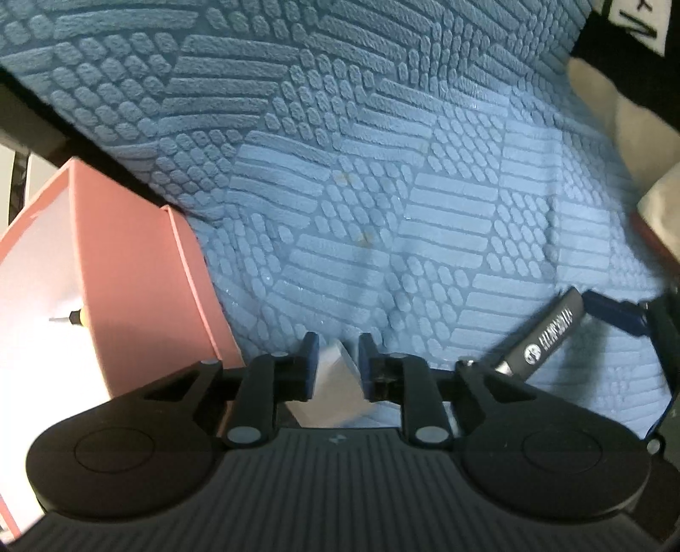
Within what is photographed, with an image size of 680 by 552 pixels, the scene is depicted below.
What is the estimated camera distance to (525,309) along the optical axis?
0.183 m

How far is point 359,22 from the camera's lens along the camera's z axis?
0.483 ft

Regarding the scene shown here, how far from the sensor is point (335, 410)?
149mm

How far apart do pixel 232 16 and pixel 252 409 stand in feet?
0.535

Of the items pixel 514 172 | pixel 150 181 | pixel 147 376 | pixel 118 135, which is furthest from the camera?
pixel 514 172

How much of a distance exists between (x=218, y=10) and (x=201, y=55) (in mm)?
26

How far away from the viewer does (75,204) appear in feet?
0.326

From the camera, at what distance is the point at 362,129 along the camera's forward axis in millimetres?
212

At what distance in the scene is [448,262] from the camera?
19.6cm

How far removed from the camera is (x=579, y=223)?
0.616ft

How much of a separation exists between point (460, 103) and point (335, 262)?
0.506 ft

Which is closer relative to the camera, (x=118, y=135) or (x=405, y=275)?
(x=118, y=135)

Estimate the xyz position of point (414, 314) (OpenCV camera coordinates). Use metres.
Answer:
(0.048, 0.031, 0.192)

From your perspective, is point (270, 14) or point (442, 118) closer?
point (270, 14)

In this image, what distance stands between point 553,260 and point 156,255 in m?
0.250

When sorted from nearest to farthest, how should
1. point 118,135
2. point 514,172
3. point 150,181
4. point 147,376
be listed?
point 147,376 → point 118,135 → point 150,181 → point 514,172

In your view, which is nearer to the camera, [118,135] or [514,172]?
[118,135]

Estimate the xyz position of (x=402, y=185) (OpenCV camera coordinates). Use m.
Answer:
(0.045, -0.053, 0.210)

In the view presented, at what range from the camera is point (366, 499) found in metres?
0.043

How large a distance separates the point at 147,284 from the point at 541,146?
280 millimetres

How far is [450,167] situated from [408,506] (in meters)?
0.209

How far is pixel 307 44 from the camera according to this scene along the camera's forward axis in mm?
151

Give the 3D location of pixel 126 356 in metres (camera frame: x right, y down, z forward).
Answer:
(-0.080, 0.036, 0.100)
